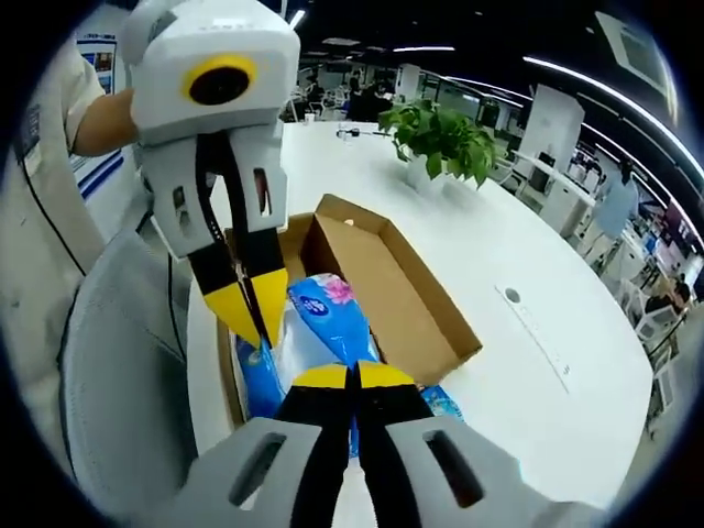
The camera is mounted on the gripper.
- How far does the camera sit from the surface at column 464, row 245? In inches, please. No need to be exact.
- It's about 20 in away.
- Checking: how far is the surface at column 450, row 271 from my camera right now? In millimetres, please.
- 440 mm or so.
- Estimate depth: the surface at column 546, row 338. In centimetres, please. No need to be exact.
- It's roughly 32 cm from the lens.
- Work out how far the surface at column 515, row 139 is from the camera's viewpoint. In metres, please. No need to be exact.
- 3.86 m.
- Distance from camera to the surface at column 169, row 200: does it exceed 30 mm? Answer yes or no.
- Yes.
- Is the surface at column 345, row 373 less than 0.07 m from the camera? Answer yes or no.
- No.
